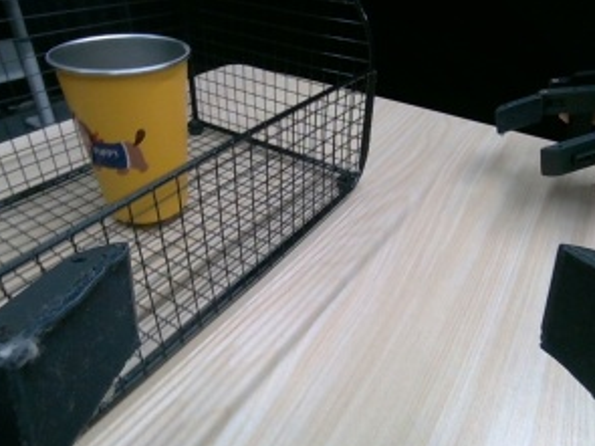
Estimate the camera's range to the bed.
not visible
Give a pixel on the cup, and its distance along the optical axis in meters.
(126, 126), 0.265 m
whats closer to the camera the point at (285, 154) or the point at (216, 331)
the point at (216, 331)
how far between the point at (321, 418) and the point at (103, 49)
0.276 m
